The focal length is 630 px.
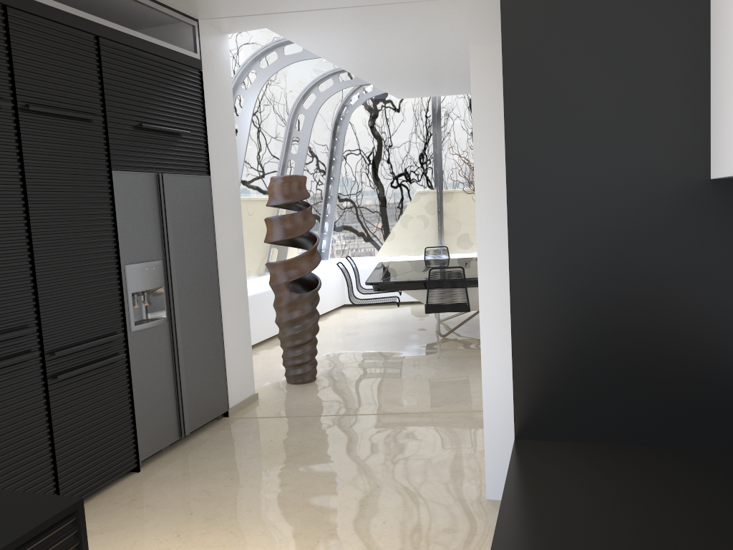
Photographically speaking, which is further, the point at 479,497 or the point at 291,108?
the point at 291,108

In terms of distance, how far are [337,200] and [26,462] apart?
7362 millimetres

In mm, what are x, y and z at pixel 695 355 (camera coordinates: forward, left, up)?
(1558, -807, -198)

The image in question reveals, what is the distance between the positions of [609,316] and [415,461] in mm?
2391

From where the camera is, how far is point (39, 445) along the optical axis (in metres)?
3.14

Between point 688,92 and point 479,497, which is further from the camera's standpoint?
point 479,497

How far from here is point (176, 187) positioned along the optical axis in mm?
4218

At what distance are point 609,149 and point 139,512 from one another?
292 centimetres

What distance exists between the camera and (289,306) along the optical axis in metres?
5.45

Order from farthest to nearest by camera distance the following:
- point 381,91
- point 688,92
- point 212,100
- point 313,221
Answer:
1. point 381,91
2. point 313,221
3. point 212,100
4. point 688,92

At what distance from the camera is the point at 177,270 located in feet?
13.8

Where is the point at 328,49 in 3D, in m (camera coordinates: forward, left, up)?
(5.54, 0.33, 1.96)

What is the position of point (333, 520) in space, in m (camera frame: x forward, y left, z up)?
(3.10, 0.16, -1.20)

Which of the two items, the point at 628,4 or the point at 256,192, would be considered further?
the point at 256,192

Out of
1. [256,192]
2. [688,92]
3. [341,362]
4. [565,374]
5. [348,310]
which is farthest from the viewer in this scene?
[348,310]

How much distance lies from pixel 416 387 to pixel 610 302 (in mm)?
3791

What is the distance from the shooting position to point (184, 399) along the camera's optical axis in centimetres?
424

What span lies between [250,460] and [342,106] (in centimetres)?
646

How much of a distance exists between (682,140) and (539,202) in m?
0.36

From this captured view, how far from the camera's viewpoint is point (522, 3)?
1.58 meters

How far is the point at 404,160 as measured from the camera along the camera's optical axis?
9.73 m

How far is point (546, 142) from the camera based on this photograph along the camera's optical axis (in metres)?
1.60

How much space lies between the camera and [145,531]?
3.09 meters
